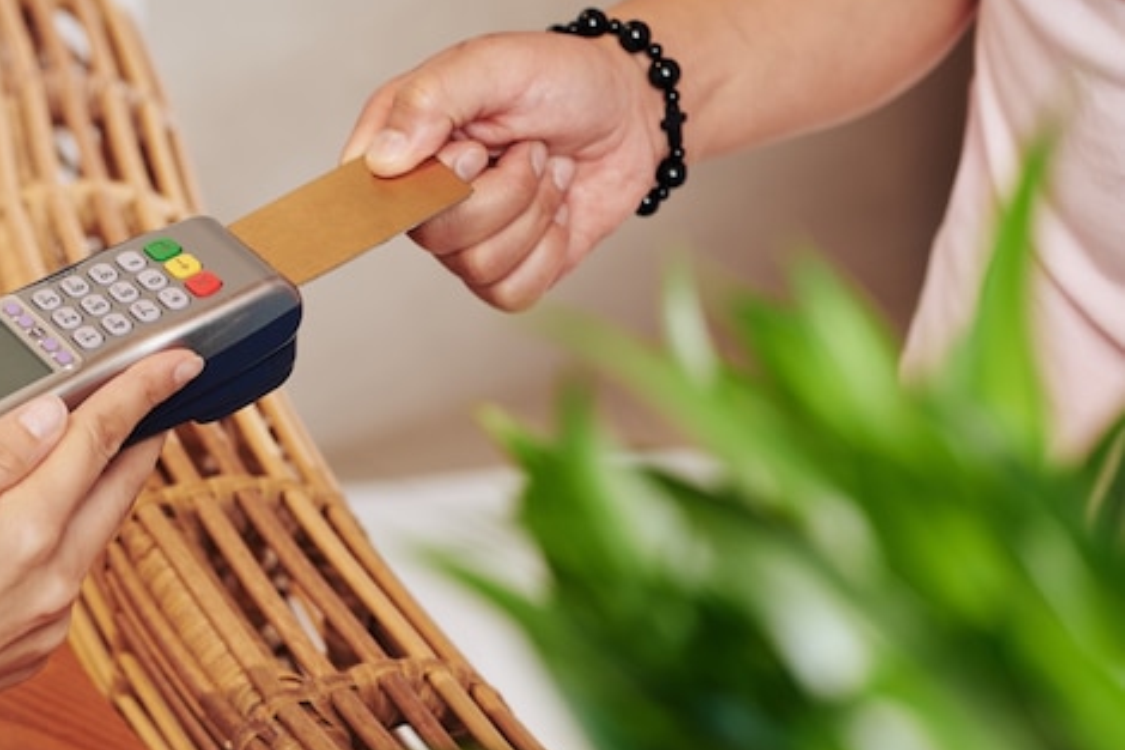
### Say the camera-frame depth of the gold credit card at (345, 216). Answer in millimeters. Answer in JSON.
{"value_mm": 860}

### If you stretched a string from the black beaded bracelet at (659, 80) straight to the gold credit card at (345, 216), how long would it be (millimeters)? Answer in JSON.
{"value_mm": 202}

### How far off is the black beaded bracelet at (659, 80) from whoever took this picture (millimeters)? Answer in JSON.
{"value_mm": 1015}

